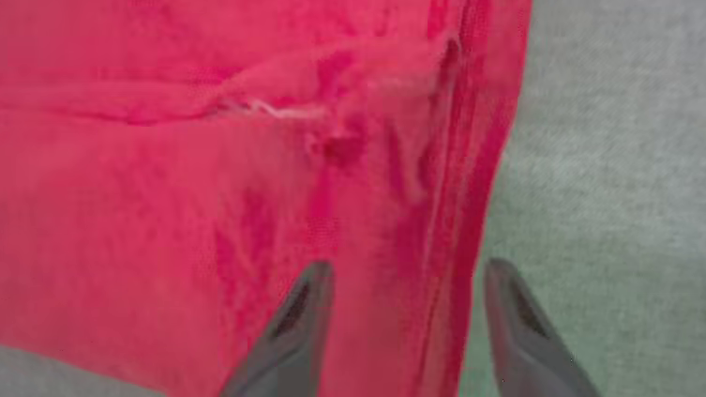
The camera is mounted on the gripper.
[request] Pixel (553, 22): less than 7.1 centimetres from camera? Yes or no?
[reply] No.
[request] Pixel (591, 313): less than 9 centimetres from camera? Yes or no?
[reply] No.
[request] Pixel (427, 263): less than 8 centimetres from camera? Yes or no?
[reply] No.
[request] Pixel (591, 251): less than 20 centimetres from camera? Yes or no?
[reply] Yes.
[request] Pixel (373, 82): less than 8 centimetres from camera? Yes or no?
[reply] No.
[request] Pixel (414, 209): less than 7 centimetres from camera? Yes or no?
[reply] No.
